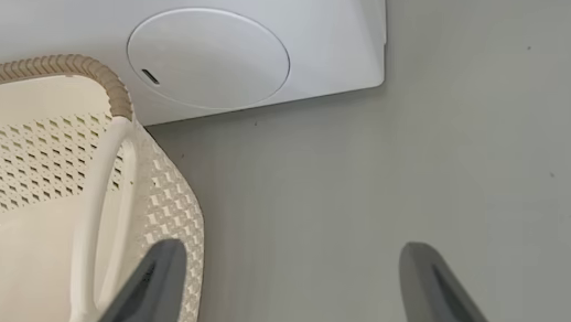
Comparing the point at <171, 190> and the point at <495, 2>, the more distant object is the point at <495, 2>.
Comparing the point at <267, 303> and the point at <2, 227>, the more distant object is the point at <2, 227>.
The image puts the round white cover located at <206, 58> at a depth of 35 cm.
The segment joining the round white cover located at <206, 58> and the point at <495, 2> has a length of 21 cm.
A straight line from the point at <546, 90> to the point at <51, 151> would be 34 cm long.
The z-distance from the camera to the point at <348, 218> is 36 cm.
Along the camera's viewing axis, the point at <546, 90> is 35 cm out.
